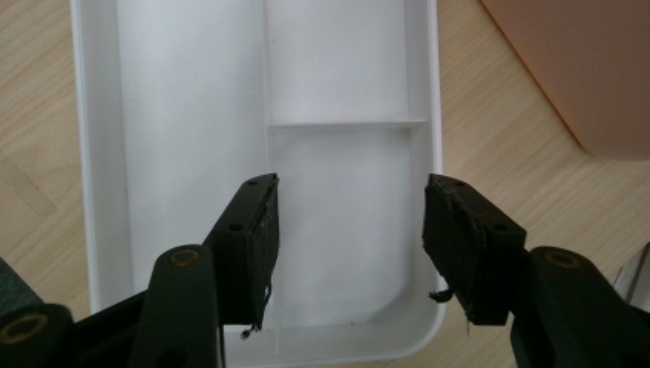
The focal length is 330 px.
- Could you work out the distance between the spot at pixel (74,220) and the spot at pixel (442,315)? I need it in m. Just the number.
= 0.188
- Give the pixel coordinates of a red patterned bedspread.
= Not visible
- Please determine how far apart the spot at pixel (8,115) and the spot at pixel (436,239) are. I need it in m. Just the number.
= 0.208
